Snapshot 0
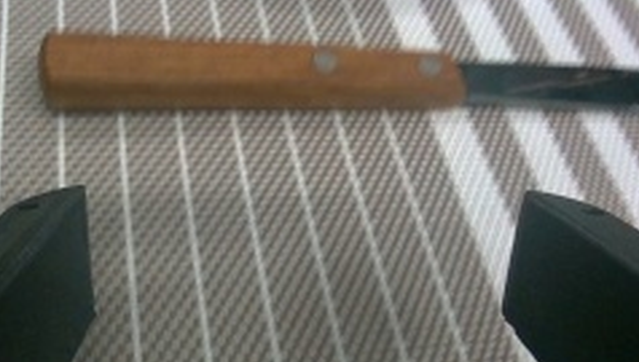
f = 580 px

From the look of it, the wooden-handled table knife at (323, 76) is 13.7 centimeters from the camera.
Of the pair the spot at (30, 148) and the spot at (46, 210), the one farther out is the spot at (30, 148).
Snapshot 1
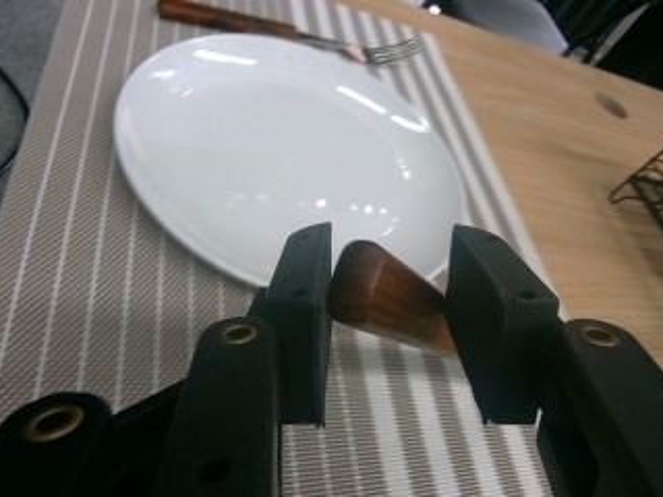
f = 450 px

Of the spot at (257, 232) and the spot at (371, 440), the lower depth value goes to the spot at (371, 440).
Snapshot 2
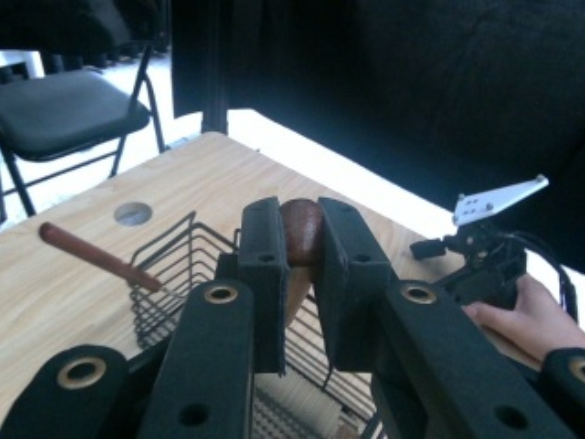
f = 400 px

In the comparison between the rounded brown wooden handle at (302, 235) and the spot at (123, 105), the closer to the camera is the rounded brown wooden handle at (302, 235).
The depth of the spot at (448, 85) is 121.6 centimeters.
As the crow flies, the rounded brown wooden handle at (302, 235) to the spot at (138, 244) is 42.5 centimeters.
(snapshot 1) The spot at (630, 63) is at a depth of 136.7 centimeters.
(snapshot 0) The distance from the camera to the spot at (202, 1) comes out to 15.3 centimeters.
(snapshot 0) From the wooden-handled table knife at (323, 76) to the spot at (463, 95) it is 4.0 centimeters.
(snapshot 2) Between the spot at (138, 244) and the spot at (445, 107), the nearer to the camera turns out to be the spot at (138, 244).
